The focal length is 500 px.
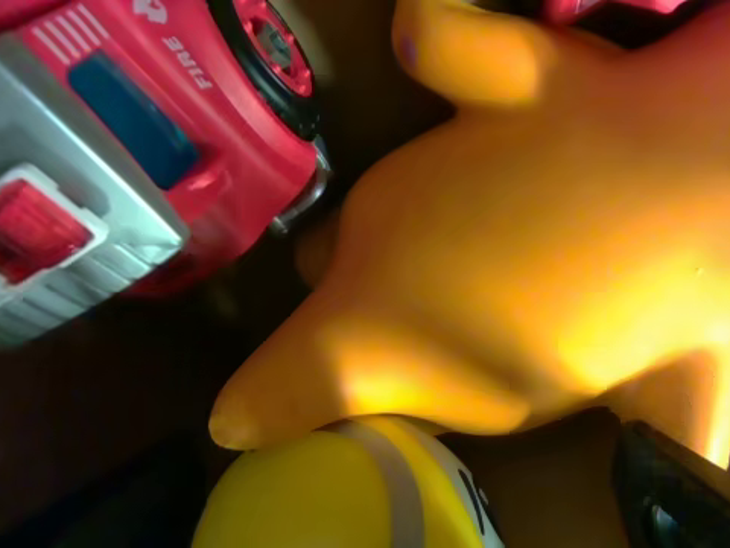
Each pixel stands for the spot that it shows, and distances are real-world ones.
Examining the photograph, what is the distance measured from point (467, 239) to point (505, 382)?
26mm

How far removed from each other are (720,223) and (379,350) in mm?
60

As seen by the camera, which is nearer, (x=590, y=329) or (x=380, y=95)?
(x=590, y=329)

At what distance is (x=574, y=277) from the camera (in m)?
0.08

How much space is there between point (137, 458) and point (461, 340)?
2.18 inches

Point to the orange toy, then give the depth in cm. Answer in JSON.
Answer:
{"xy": [581, 245], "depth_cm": 7.8}

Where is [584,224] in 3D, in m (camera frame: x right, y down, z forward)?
(0.036, -0.008, 0.078)

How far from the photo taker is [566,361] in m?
0.08

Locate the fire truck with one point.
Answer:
(123, 137)

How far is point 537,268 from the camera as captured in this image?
79mm

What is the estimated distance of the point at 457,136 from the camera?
0.09 metres

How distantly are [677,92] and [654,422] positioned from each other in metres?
0.06

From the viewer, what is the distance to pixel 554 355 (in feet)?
0.27

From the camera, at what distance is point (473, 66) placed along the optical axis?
8.5 centimetres

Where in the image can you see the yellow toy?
[353, 495]

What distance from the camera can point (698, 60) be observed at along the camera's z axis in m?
0.07

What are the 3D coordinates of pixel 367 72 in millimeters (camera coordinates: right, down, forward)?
(1, -45, 111)

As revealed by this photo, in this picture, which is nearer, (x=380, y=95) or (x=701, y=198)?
(x=701, y=198)

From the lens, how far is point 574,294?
7.9 cm
